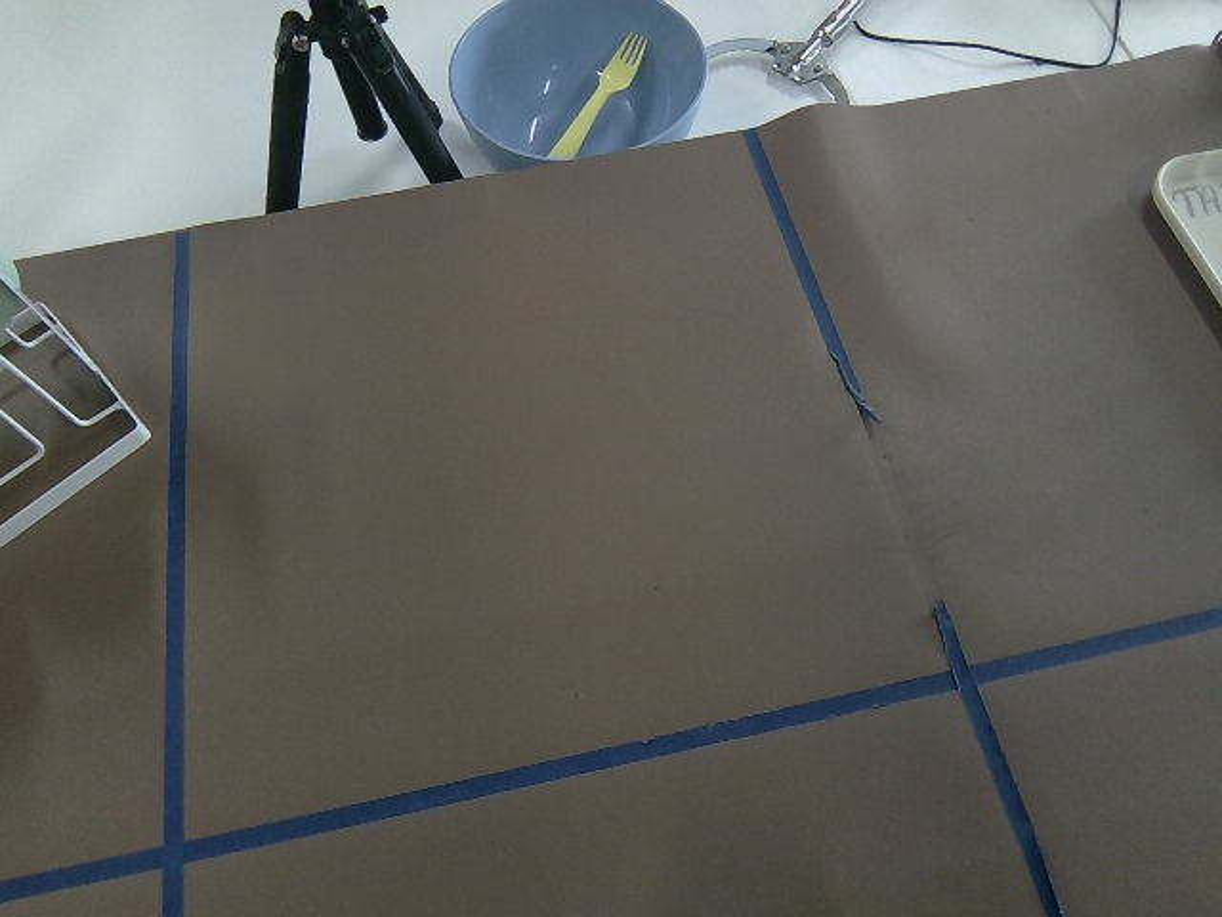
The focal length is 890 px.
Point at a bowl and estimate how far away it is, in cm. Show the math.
Position in the image: (527, 62)
Edge pixels: (451, 84), (703, 84)
Size in pixels = 703 - 451 = 252 px
Physical size ≈ 19.0 cm
Distance from the camera = focal length * physical size / size in pixels = 890 * 19.0 / 252 = 67.1 cm
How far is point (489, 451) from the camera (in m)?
0.520
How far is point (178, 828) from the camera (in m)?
0.432
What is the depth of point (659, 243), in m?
0.585
